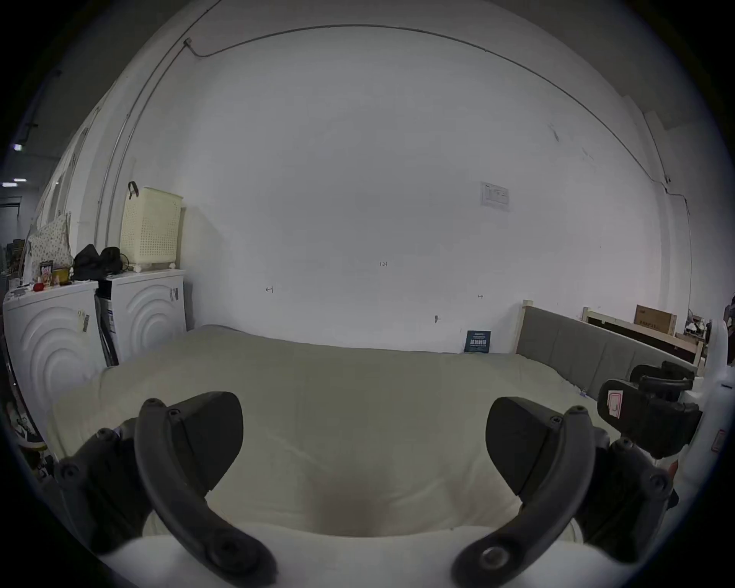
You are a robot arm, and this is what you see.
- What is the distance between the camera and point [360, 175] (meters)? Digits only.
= 1.097
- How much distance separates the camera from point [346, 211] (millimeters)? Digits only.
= 1126
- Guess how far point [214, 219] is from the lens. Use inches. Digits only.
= 43.9
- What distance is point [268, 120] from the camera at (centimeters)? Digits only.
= 102.6
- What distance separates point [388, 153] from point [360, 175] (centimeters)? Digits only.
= 21.5
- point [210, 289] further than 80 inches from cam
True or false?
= False.
